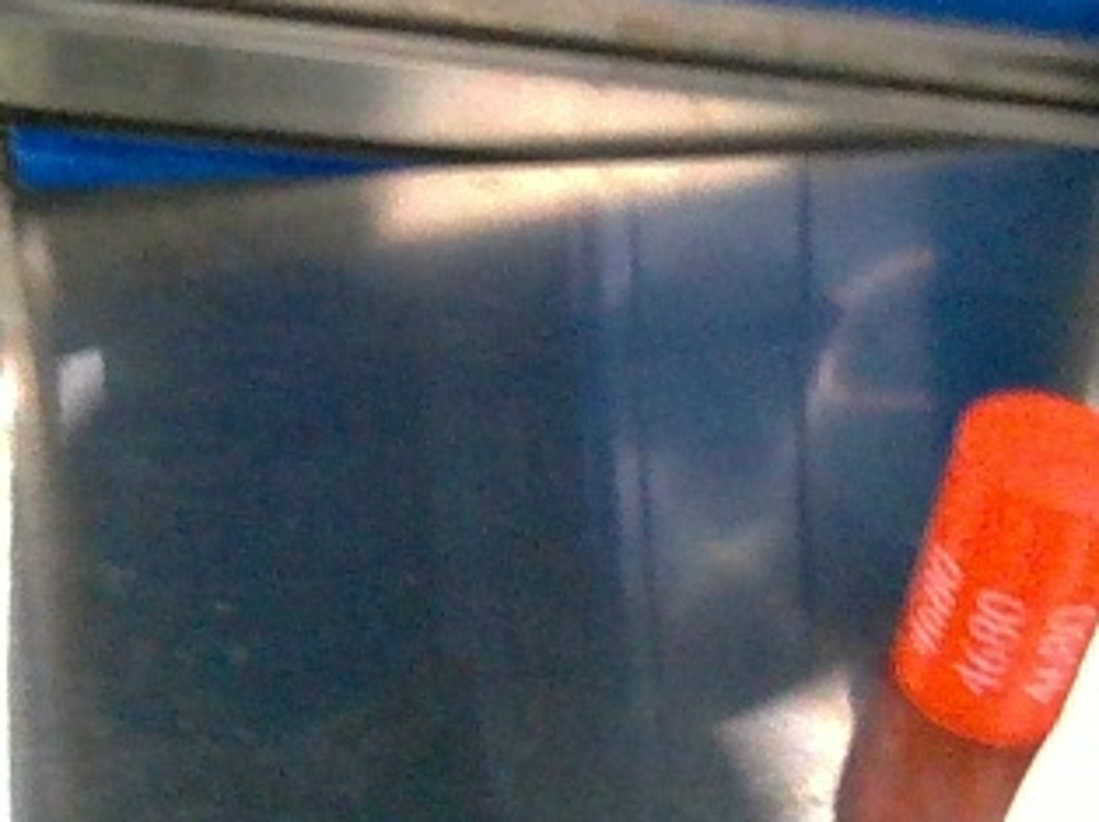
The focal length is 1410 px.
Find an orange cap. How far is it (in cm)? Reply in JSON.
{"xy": [1041, 515], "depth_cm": 32.9}
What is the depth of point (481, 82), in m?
0.628
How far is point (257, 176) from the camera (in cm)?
62.3
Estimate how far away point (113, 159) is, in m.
0.658
